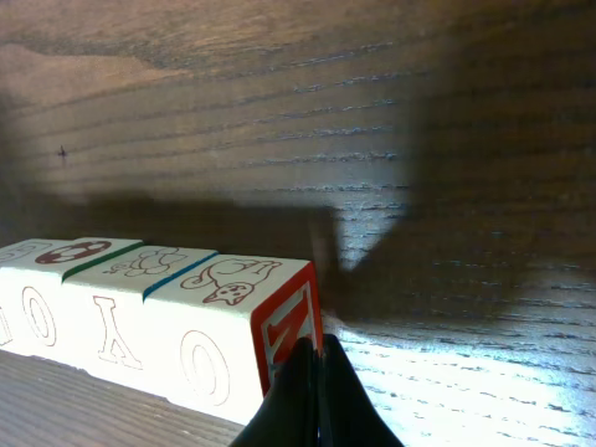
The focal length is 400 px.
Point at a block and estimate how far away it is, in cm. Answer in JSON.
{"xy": [231, 312], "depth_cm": 8.1}
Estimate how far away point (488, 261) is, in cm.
8.4
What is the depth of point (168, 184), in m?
0.117
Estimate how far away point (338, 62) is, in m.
0.086
